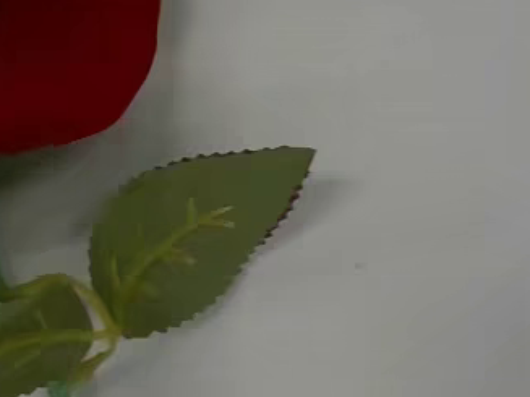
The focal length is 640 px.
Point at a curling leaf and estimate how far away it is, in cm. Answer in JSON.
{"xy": [161, 250], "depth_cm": 13.3}
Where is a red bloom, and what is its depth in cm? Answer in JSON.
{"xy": [60, 38], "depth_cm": 10.8}
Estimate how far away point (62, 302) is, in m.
0.122
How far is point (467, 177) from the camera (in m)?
0.136
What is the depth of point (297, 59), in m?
0.132
